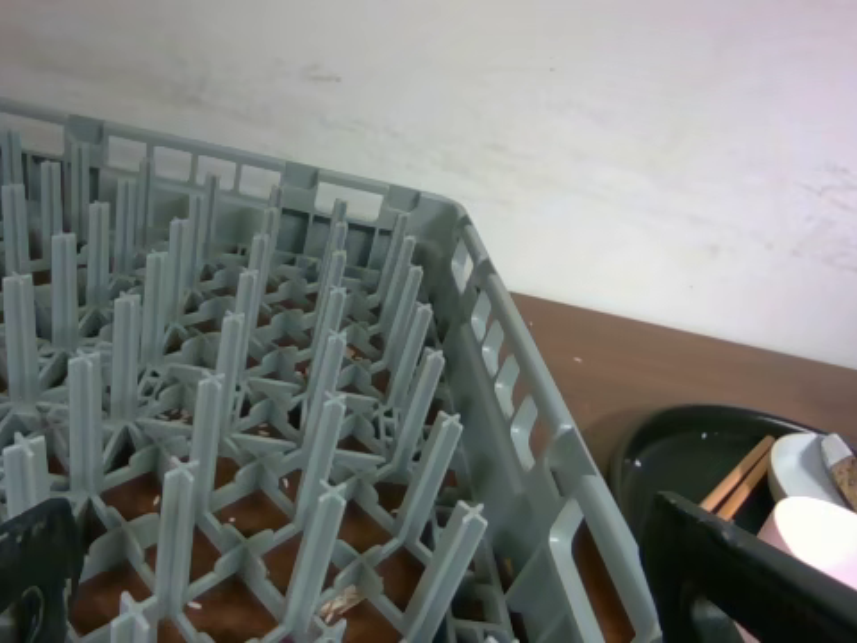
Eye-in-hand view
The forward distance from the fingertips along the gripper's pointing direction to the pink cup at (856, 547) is 12.9 centimetres.
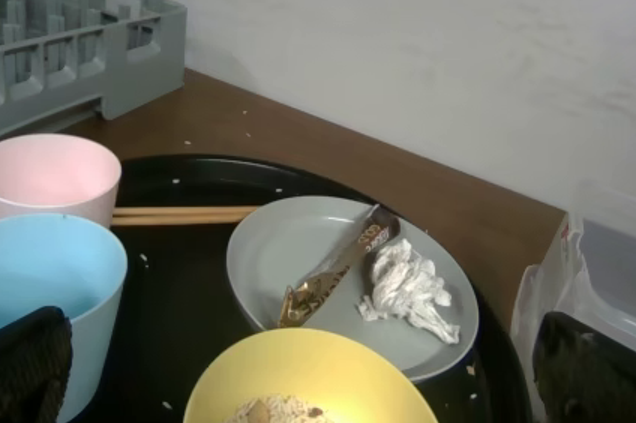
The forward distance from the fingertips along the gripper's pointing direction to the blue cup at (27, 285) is 12.2 centimetres.
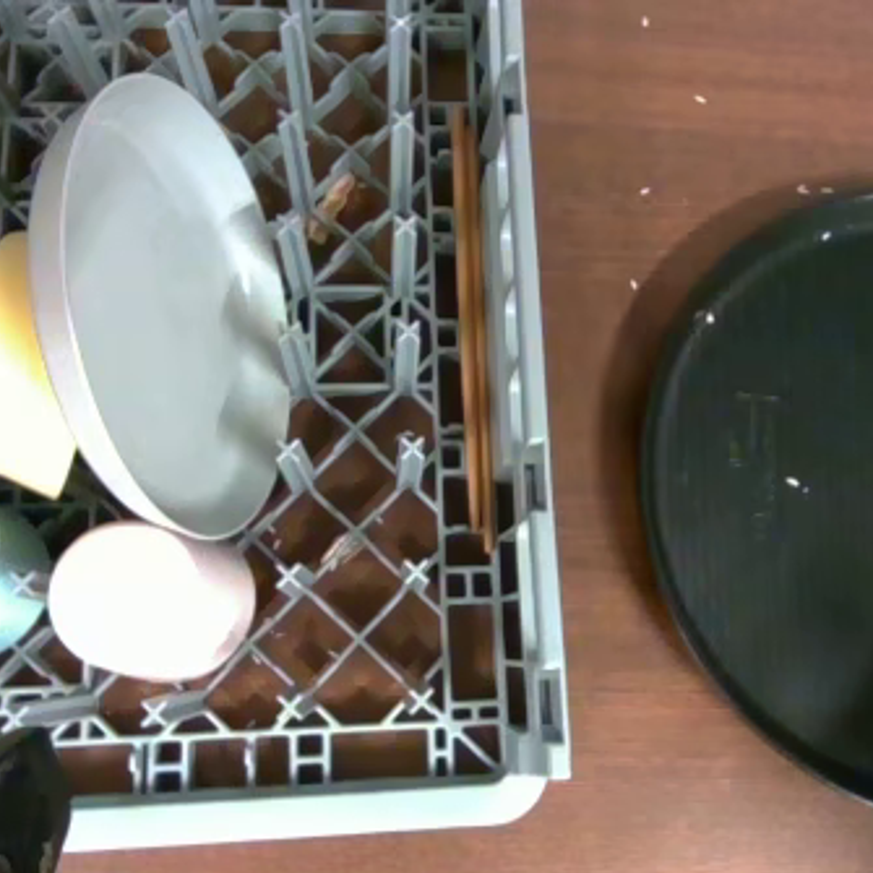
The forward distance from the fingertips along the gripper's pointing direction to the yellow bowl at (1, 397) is 24.2 centimetres.
